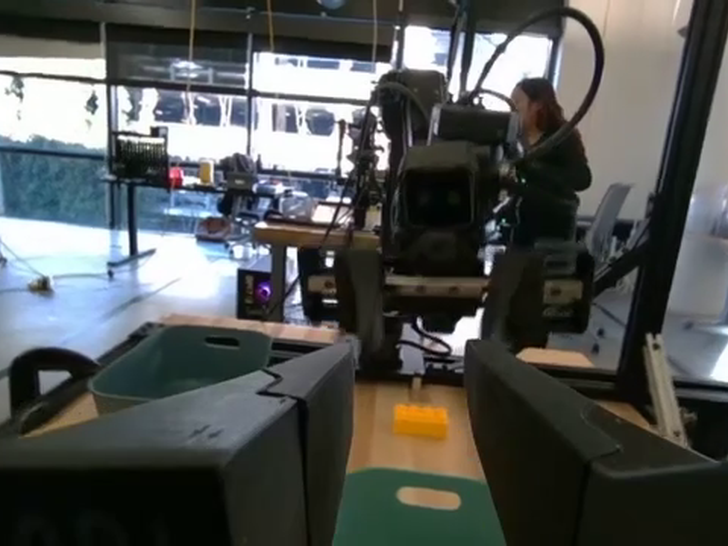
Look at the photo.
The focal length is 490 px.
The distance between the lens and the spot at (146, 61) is 4.06 metres.
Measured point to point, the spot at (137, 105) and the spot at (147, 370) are 4.19 metres apart.
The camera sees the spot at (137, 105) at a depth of 4.11 metres.
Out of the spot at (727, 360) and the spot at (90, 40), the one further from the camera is the spot at (90, 40).
